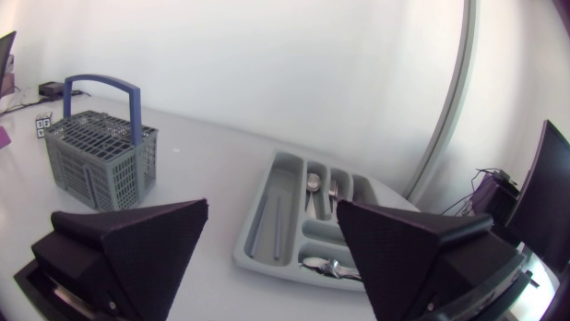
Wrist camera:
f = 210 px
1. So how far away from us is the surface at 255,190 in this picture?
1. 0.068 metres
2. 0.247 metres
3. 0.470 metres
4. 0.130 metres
3. 0.470 metres
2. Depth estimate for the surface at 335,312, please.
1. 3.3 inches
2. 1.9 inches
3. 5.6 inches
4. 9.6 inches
4. 9.6 inches
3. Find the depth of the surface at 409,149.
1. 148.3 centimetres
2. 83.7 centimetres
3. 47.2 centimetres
2. 83.7 centimetres
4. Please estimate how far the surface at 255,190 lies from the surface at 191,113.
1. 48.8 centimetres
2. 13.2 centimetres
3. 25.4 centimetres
1. 48.8 centimetres
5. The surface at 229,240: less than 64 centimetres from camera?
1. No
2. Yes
2. Yes
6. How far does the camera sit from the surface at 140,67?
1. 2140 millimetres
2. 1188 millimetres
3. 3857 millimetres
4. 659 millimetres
4. 659 millimetres
